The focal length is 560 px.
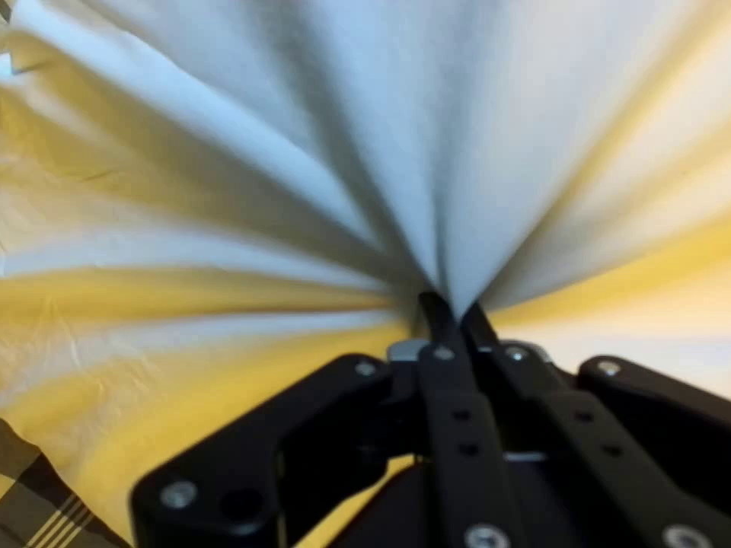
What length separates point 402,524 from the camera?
3.22 inches

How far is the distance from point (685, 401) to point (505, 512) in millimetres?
57

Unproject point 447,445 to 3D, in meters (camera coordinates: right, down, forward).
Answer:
(0.013, 0.028, 0.090)

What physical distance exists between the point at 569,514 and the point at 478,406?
23mm

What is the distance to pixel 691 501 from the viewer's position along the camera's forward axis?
77 millimetres

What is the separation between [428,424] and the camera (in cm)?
9.7

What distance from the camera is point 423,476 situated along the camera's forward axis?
0.088 meters

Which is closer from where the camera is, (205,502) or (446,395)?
(205,502)

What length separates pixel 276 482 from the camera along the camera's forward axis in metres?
0.091

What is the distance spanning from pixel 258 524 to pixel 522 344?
3.05 inches

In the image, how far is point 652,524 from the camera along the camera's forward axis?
0.072 m

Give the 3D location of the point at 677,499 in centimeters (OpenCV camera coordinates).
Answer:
(4.2, 3.0, 7.7)

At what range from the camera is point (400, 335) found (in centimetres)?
14.4

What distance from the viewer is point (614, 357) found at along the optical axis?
0.126m

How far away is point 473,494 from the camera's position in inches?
3.04

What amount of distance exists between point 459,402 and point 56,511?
73.8 cm

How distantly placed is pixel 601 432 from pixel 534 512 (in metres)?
0.020

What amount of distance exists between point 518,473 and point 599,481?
0.015 meters

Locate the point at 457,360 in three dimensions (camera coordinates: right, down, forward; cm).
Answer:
(2.0, 1.9, 12.6)
